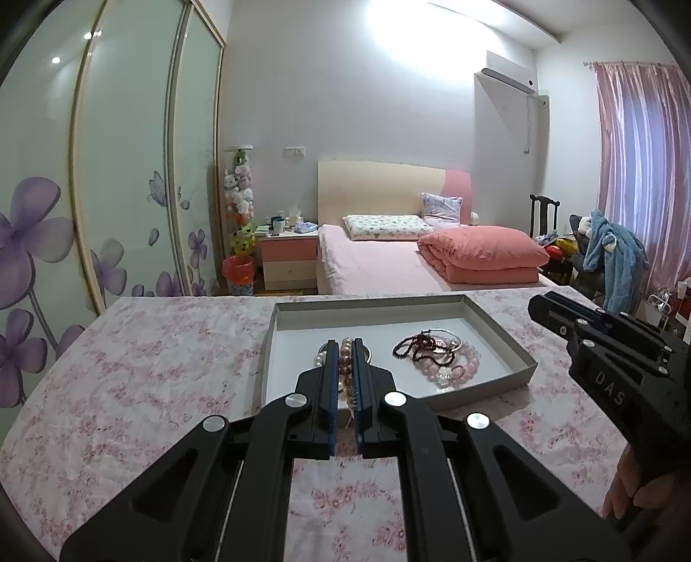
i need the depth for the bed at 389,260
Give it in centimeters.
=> 155.7
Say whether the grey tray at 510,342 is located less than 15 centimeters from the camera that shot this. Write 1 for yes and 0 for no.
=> 0
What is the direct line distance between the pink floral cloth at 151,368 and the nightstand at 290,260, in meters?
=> 1.790
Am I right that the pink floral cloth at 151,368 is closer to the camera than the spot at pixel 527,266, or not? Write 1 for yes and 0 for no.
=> 1
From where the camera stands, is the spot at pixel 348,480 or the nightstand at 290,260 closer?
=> spot at pixel 348,480
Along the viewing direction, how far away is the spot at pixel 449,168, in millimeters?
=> 2255
